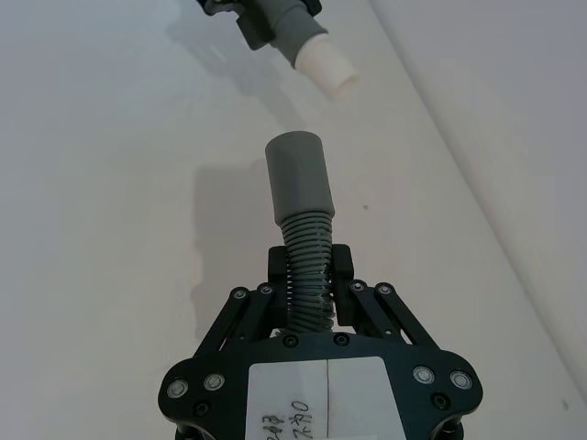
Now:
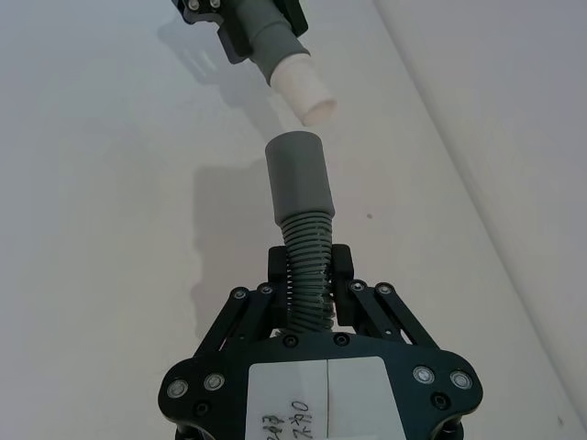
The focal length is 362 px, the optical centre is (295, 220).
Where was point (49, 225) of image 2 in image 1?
[34, 223]
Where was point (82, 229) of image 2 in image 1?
[67, 227]
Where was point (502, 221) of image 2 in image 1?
[497, 200]
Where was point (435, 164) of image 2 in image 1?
[427, 146]
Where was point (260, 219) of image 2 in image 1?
[251, 208]
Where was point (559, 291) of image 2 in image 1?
[557, 267]
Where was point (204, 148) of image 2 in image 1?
[190, 139]
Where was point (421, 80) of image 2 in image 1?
[410, 61]
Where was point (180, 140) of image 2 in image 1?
[165, 132]
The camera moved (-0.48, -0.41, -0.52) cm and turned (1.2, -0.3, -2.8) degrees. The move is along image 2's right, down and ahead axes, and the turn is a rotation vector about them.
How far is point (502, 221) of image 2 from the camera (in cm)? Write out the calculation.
In image 1: (497, 200)
Lens distortion: small
With the camera's turn undone = (497, 200) rotated by (-1.2, 0.3, 2.8) degrees = (500, 218)
Shift in y = 218 - 221 = -3 px, too small to triangulate
Depth by eye ≈ 43.0 cm
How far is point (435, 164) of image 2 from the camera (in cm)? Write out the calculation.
In image 1: (427, 146)
Lens distortion: small
With the camera's turn undone = (427, 146) rotated by (-1.2, 0.3, 2.8) degrees = (432, 160)
Shift in y = 160 - 164 = -4 px, too small to triangulate
Depth by eye ≈ 41.9 cm
